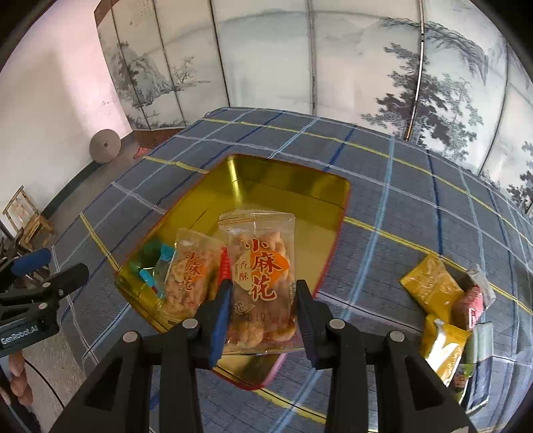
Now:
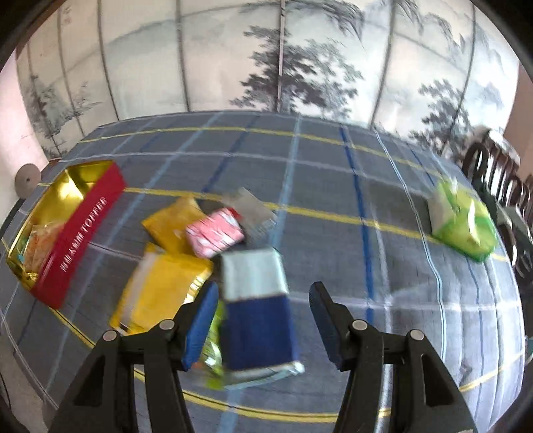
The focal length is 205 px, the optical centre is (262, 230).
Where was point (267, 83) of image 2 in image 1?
[403, 107]
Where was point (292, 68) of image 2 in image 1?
[427, 98]
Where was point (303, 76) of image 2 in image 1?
[436, 110]
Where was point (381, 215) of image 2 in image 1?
[519, 293]
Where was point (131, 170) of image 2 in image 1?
hidden
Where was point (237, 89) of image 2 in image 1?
[371, 105]
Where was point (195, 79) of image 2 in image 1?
[326, 82]
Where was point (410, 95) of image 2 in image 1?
[515, 149]
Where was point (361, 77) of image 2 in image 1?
[481, 122]
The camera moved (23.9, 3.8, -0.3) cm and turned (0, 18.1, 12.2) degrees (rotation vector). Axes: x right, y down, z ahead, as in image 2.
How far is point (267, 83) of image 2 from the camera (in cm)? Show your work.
In image 1: (403, 107)
Lens distortion: too large to triangulate
Depth ≈ 74.5 cm
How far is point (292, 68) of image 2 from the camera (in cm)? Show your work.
In image 1: (427, 98)
Lens distortion: too large to triangulate
Depth ≈ 67.2 cm
